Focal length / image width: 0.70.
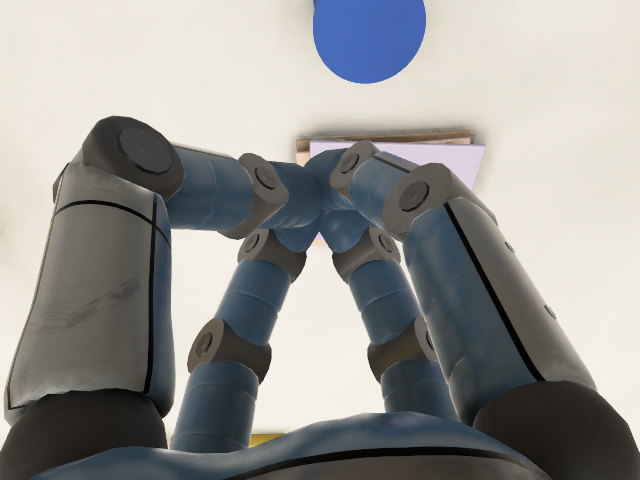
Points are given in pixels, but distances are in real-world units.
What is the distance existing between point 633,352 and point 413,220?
0.565 m

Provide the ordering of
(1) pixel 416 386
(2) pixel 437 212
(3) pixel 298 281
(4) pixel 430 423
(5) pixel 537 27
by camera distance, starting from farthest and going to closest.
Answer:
(3) pixel 298 281 > (5) pixel 537 27 > (1) pixel 416 386 > (2) pixel 437 212 > (4) pixel 430 423

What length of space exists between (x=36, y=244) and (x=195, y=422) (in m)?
0.363

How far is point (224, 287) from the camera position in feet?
1.391

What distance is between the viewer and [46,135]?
31.2cm

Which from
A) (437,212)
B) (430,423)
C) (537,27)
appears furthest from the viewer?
(537,27)

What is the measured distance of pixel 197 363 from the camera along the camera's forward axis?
0.345 ft

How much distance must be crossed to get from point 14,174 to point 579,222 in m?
0.444

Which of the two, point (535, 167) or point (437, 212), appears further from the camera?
point (535, 167)

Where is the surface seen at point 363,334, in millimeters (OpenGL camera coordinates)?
(46, -100, -478)

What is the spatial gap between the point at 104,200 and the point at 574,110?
12.84 inches

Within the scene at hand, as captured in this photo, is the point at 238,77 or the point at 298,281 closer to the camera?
the point at 238,77

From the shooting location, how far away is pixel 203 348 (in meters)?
0.106

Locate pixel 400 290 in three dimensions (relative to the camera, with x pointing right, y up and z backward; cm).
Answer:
(2.0, -1.3, -11.3)

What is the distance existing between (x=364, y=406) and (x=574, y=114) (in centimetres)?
42.9

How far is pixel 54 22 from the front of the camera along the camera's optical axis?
26.2 cm

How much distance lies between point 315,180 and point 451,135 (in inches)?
8.99

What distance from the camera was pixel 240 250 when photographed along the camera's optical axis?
12.3cm

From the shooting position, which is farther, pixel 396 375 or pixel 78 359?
pixel 396 375

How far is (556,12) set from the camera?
0.859 ft

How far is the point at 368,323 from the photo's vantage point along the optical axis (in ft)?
0.370

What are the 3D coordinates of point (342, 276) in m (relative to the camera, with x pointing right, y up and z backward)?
(0.006, -0.010, -0.121)

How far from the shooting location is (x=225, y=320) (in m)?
0.108
